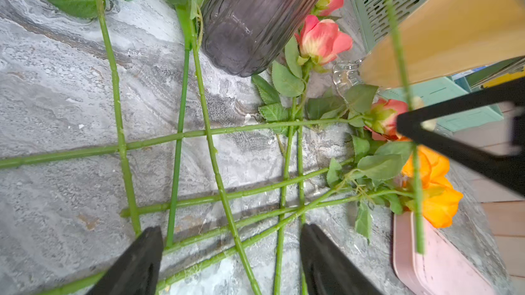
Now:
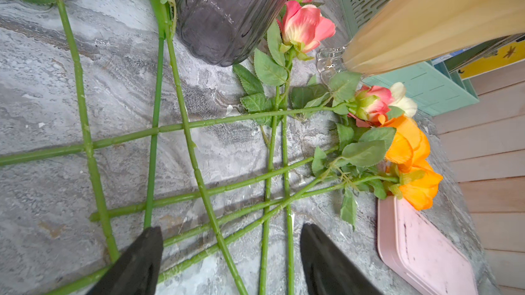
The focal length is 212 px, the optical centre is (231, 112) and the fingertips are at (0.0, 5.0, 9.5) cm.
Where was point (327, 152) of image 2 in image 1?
[342, 164]
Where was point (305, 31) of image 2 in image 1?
[322, 45]
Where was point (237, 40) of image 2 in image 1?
[258, 52]
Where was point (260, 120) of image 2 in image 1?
[277, 129]
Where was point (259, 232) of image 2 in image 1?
[274, 239]
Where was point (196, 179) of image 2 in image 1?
[217, 183]
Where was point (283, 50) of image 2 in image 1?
[301, 63]
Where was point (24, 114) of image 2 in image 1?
[67, 116]
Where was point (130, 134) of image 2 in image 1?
[157, 137]
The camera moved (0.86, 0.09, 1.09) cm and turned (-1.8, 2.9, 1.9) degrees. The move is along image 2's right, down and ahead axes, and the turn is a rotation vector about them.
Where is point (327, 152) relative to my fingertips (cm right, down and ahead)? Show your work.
Match in image 1: (342, 164)
Lens distortion: small
Without the rotation = (342, 164) rotated by (1.8, -2.9, -1.9) degrees = (329, 152)
Parallax in x = 329 - 327 = 2 px, too small to triangulate
Depth by eye: about 27.5 cm
Right of the camera: about 12.5 cm
Down from the camera: about 4.9 cm
Offset = (right, down, depth) - fingertips = (12.5, 4.9, 27.5) - (0.0, 5.0, 9.5) = (12.5, -0.1, 18.0) cm
If I closed now, would that point be between the fingertips? no
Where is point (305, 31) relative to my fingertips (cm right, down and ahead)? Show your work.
Match in image 1: (322, 45)
Lens distortion: small
Without the rotation = (322, 45) rotated by (1.8, -2.9, -1.9) degrees = (308, 36)
Parallax in y = 36 - 31 = 5 px, too small to triangulate
Depth by eye: about 27.1 cm
Right of the camera: about 9.4 cm
Down from the camera: about -9.7 cm
Offset = (right, down, depth) - fingertips = (9.4, -9.7, 27.1) - (0.0, 5.0, 9.5) = (9.4, -14.7, 17.6) cm
If I closed now, would that point be between the fingertips? no
